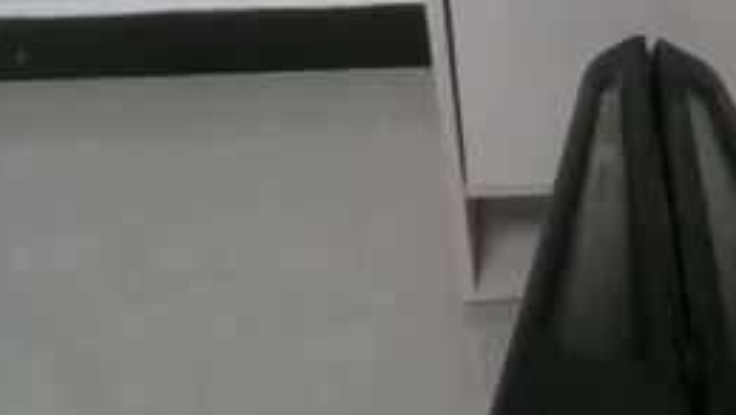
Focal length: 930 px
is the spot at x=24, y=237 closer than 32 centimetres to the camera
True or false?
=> false
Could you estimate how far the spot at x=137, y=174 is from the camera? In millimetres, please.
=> 642 millimetres
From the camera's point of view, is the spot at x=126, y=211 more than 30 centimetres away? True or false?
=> true
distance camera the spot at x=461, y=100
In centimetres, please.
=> 40.8 centimetres
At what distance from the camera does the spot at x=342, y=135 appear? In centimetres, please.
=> 63.4 centimetres
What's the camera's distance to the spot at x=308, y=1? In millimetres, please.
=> 624 millimetres
